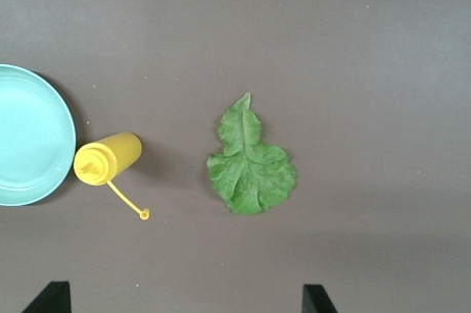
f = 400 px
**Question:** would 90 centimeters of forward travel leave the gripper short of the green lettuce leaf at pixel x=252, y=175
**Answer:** no

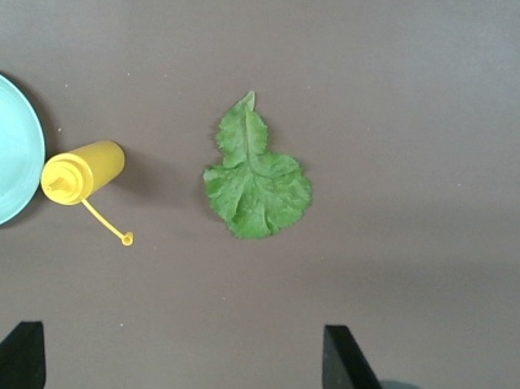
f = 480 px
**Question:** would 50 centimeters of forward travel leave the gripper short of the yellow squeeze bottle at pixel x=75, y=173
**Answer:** no

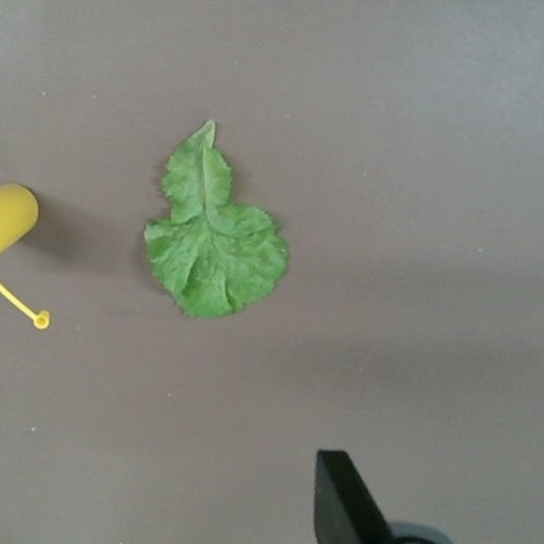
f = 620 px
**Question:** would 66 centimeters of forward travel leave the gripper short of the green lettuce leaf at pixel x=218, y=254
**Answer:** no

